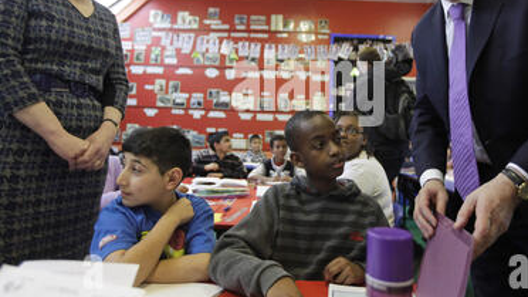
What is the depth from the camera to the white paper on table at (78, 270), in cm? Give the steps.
Opposite edges: (20, 264), (135, 276)
Actual span across the view ≈ 17.7 cm
Span in the image = √((135 - 20)² + (276 - 264)²) = 116 px
Focal length ≈ 320 px
Depth = focal length · actual span / span in the image = 320 · 17.7 / 116 = 48.8 cm
